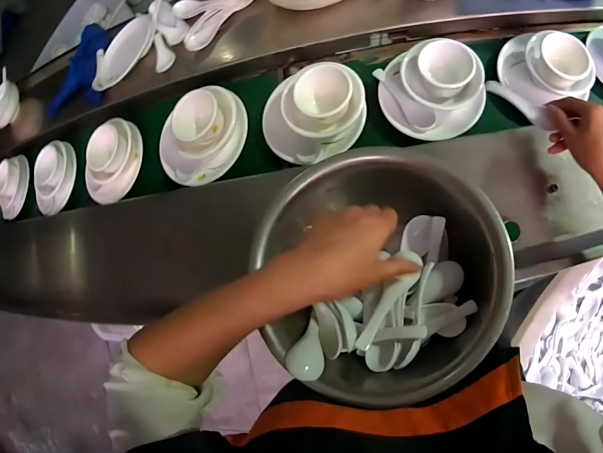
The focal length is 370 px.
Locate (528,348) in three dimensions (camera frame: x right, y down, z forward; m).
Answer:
(0.350, 0.216, 0.501)

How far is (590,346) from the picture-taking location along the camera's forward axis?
64.9 centimetres

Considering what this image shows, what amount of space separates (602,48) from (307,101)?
0.48 metres

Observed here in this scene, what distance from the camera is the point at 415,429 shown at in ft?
0.81

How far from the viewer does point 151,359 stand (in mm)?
297

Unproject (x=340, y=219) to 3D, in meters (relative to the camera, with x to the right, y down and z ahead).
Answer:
(0.034, -0.006, 0.323)

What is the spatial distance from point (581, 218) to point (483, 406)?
302mm

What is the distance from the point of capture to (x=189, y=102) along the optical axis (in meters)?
0.52

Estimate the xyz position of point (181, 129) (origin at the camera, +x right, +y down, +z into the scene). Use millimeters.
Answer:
(-182, -134, 521)

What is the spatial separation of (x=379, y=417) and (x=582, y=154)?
12.68 inches

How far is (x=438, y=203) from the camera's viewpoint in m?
0.38

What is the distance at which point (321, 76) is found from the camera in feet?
1.60

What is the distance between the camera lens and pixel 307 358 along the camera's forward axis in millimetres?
347

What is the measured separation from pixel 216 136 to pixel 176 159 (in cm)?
8.3

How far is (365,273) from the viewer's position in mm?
302

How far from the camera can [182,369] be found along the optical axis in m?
0.30
